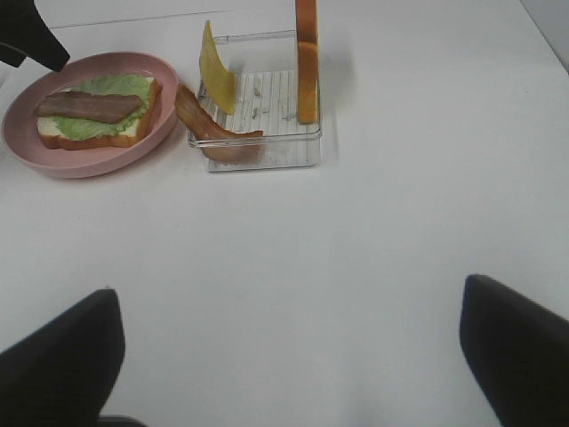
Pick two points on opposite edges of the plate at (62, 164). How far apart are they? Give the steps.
Actual span ≈ 19.9 cm
Edge pixels: (9, 149), (178, 82)
Span in pixels = √((178 - 9)² + (149 - 82)²) = 182 px
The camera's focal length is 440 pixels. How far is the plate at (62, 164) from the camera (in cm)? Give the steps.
Distance = focal length · actual span / span in pixels = 440 · 19.9 / 182 = 48.1 cm
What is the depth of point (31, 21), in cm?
40.4
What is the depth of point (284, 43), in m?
0.595
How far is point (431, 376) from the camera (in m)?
0.322
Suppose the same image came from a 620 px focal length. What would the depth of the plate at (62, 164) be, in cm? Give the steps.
Distance = focal length · actual span / span in pixels = 620 · 19.9 / 182 = 67.8 cm
